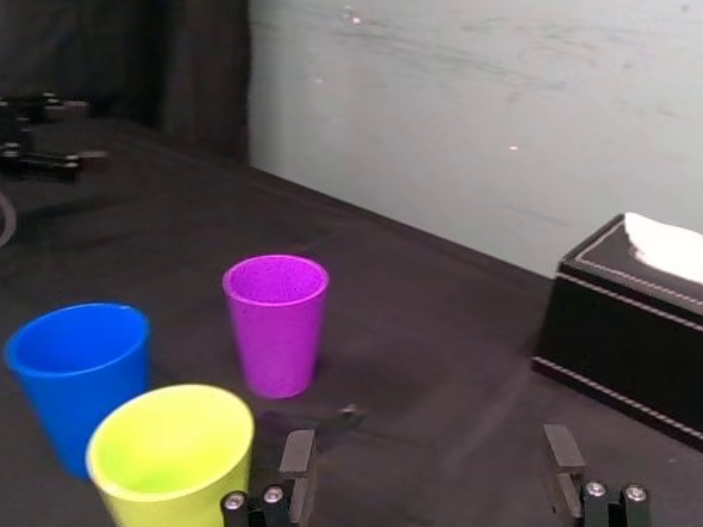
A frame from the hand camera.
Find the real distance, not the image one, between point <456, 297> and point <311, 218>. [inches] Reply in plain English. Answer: Measured point to point, point <456, 297> and point <311, 218> are 8.5 in apart.
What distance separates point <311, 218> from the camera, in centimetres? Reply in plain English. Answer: The estimated depth of point <311, 218> from the camera is 64.1 cm.
